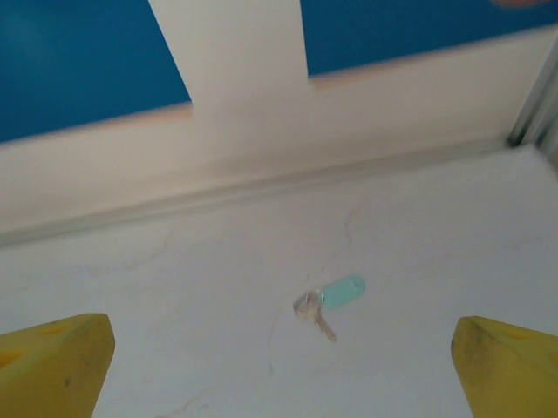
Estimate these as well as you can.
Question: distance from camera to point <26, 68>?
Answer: around 0.318 m

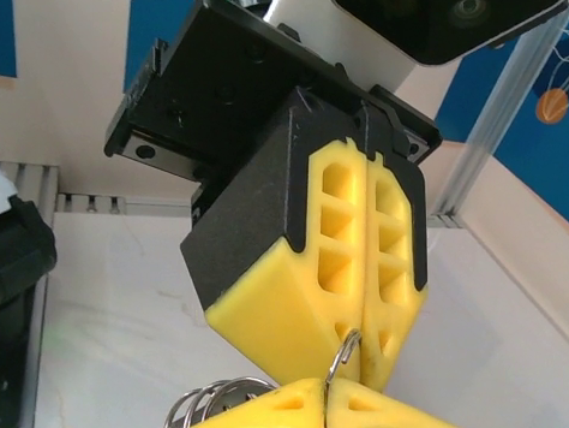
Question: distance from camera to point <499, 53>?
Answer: around 0.795 m

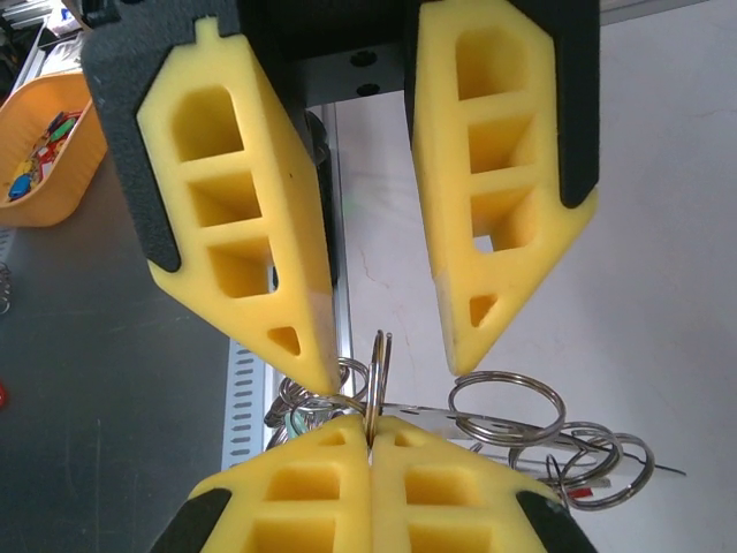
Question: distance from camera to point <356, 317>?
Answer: around 0.453 m

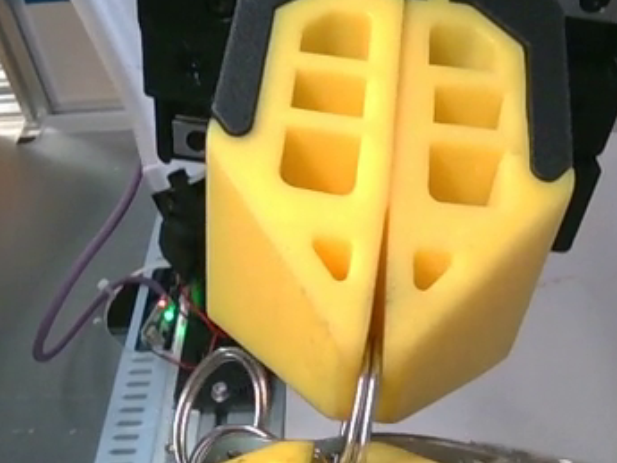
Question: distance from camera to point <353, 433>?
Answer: around 0.083 m

